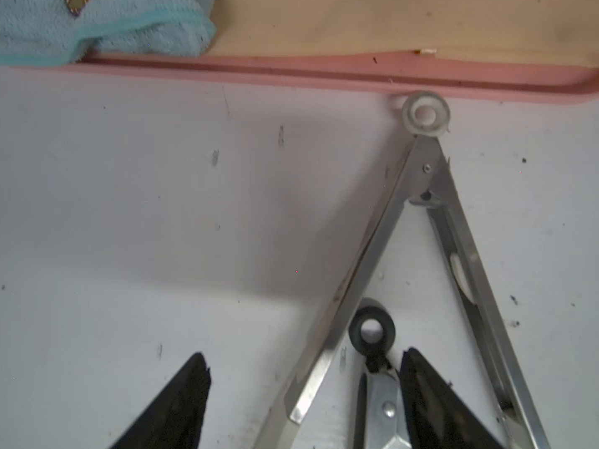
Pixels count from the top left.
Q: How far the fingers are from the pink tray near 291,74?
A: 5.5 inches from the fingertips.
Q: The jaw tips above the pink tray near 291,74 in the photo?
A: No.
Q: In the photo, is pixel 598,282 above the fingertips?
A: Yes.
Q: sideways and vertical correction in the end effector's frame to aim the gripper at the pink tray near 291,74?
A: Shift 0.2 inches left and 3.1 inches up.
